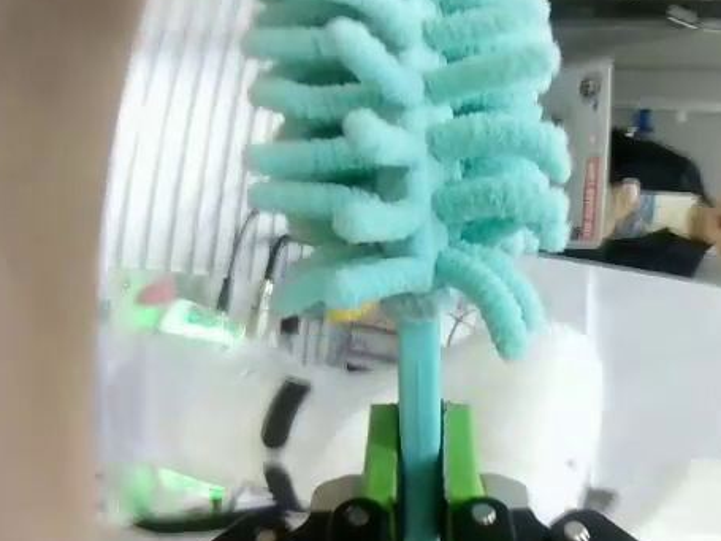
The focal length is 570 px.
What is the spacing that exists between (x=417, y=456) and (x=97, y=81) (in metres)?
0.297

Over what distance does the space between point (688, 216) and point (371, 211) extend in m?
1.624

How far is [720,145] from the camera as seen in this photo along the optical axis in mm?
2080

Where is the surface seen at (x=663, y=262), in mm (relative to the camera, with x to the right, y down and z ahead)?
(865, -29, 1492)

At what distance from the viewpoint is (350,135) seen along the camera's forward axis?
0.329ft

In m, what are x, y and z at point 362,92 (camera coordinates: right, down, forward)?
(0.000, -0.033, 0.102)

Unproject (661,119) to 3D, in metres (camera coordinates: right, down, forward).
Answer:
(1.310, -0.680, 2.232)

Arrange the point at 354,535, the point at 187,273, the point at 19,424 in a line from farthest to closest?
the point at 187,273
the point at 19,424
the point at 354,535

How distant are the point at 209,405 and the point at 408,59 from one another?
1.326ft

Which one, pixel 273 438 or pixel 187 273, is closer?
pixel 273 438

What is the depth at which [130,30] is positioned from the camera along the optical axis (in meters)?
0.325

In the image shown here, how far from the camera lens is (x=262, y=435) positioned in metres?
0.418

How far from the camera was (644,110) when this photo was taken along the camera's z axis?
2.278m

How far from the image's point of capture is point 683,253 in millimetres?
1461

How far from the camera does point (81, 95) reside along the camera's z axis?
0.992ft

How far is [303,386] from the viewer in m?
0.428

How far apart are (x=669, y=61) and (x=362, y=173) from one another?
2.704 meters

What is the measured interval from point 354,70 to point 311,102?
1.0cm

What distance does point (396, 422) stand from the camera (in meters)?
0.131

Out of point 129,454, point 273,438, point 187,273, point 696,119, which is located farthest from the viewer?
point 696,119

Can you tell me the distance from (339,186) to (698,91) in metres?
2.645

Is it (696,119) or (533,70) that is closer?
(533,70)

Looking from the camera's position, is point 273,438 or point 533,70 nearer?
point 533,70
